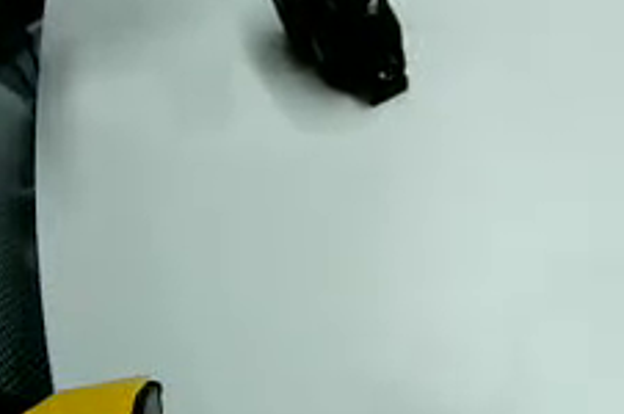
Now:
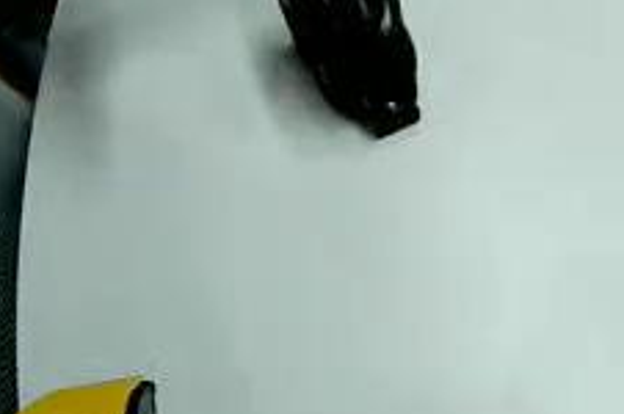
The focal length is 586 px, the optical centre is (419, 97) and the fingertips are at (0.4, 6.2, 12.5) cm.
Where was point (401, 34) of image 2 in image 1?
[387, 13]
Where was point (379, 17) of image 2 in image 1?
out of view
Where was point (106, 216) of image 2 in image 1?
[111, 211]
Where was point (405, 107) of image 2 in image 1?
[395, 76]
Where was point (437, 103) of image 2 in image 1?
[421, 75]
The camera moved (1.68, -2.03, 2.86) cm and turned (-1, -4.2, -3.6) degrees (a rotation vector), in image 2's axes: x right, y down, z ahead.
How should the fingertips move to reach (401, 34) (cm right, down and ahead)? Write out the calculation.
In image 1: (387, 13)
Lens distortion: small
With the camera's turn undone = (387, 13) rotated by (1, 4.2, 3.6) degrees = (436, 2)
Shift in x = 436 - 401 = 35 px
Pixels from centre = 436 - 419 = 17 px
Depth = (focal length × move right - pixels from centre × move ahead) / shift = (586 × 1.68 - 17 × 2.86) / 35 = (984.48 - 48.62) / 35 = 935.86 / 35 = 26.7 cm
Right of the camera = (x - centre x) × depth / focal length = (401 - 419) × 26.7 / 586 = -0.8 cm
Down from the camera = (y - centre y) × depth / focal length = (34 - 97) × 26.7 / 586 = -2.9 cm
From the fingertips = (right, down, depth) - fingertips = (-0.8, -2.9, 26.7) - (0.4, 6.2, 12.5) = (-1.2, -9.1, 14.2) cm
Between the fingers? no
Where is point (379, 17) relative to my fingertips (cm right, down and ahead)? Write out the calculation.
In image 1: out of view, so can't triangulate
Depth ≈ 25.2 cm
Right of the camera = (x - centre x) × depth / focal length = (379 - 419) × 25.2 / 586 = -1.7 cm
Down from the camera = (y - centre y) × depth / focal length = (17 - 97) × 25.2 / 586 = -3.4 cm
From the fingertips = (right, down, depth) - fingertips = (-1.7, -3.4, 25.2) - (0.4, 6.2, 12.5) = (-2.1, -9.6, 12.7) cm
Between the fingers? no
